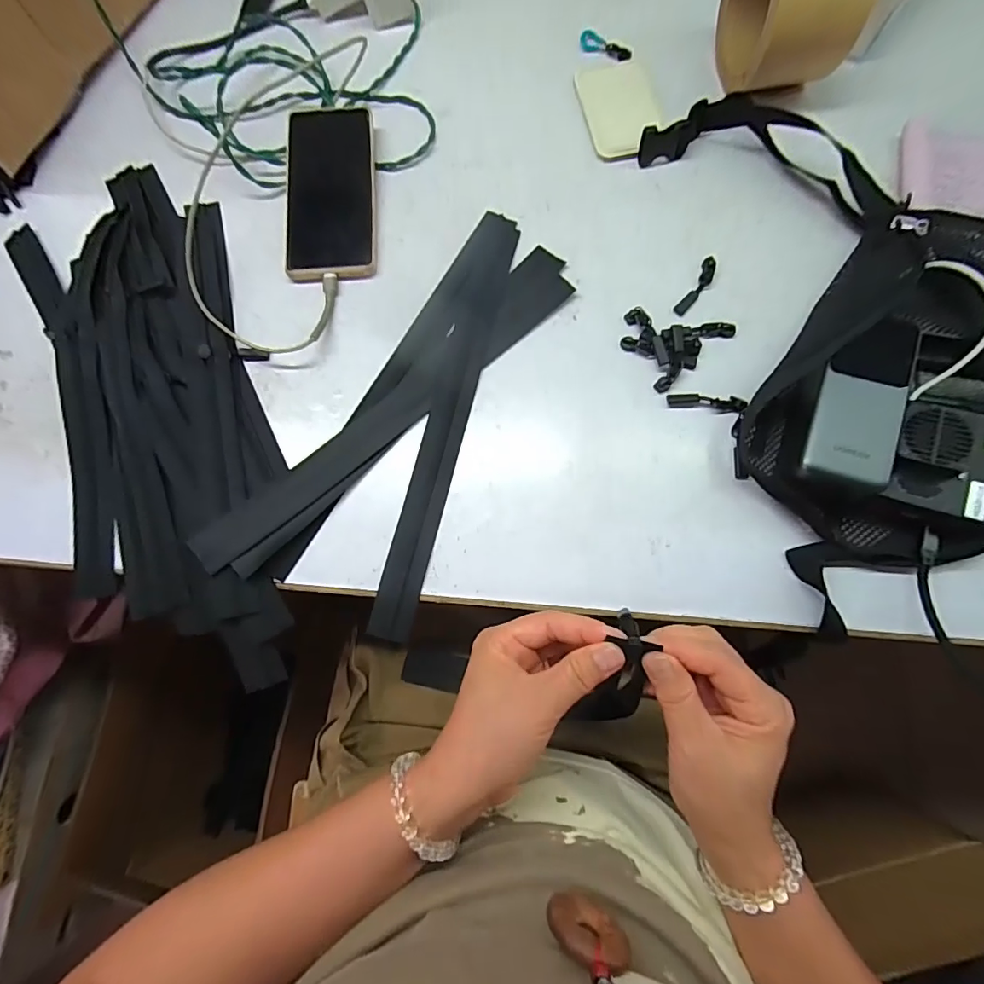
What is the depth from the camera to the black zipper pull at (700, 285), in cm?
39.7
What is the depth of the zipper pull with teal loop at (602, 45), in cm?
46.5
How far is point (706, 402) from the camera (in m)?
0.37
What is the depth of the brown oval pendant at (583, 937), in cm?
21.4
